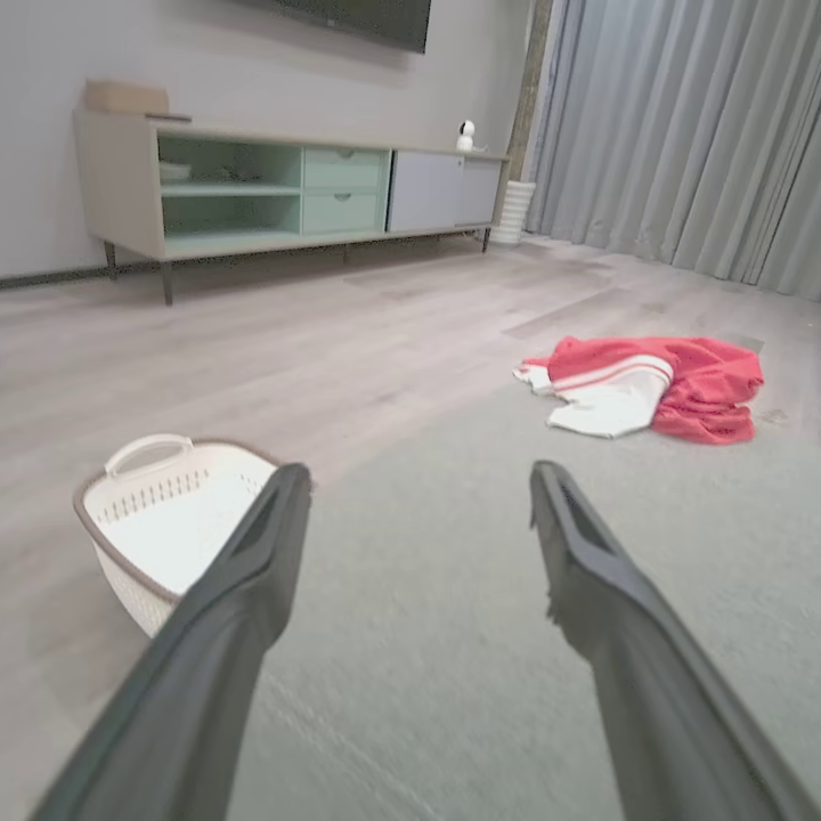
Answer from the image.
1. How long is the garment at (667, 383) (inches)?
Estimated 7.5 in.
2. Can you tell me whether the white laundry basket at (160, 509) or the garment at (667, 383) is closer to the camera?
That would be the garment.
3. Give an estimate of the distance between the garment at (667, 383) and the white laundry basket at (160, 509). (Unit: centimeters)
62.9 cm
